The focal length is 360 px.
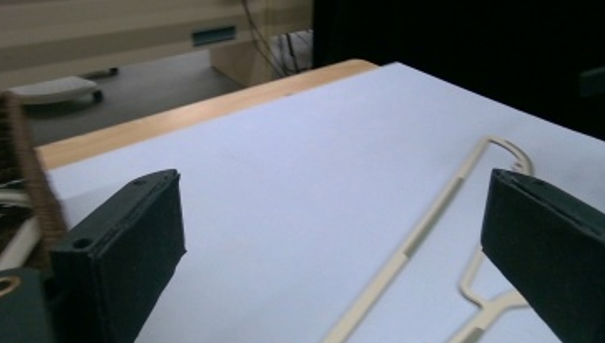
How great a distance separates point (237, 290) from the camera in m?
0.29

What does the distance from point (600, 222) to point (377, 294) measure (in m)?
0.24

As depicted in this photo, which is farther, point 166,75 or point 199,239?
point 166,75

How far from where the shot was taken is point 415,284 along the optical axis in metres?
0.30

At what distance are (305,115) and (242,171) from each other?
0.16m

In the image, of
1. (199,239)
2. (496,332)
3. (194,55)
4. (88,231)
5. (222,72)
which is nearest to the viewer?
(88,231)

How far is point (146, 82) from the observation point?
6.366 ft

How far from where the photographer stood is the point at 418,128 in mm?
516

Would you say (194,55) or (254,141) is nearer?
(254,141)

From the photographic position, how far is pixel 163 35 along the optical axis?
1411 mm

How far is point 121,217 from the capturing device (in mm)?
70

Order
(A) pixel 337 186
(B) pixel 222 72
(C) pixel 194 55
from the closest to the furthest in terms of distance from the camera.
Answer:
1. (A) pixel 337 186
2. (B) pixel 222 72
3. (C) pixel 194 55

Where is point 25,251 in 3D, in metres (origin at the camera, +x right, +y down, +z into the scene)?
(-0.229, 0.066, 0.291)

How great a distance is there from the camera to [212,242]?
32.7 centimetres

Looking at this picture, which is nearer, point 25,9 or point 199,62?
point 25,9

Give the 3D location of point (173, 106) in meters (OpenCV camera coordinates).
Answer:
(-0.629, -0.315, 1.729)

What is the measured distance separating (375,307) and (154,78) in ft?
6.62

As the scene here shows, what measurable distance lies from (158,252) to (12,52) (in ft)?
4.77

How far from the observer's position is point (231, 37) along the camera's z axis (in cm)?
159.7

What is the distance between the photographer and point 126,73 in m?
2.02

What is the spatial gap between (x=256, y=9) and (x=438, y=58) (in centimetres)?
86.9

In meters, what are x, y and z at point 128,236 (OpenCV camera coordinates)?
(-0.034, 0.013, 0.069)

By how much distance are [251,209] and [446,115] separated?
0.35 metres
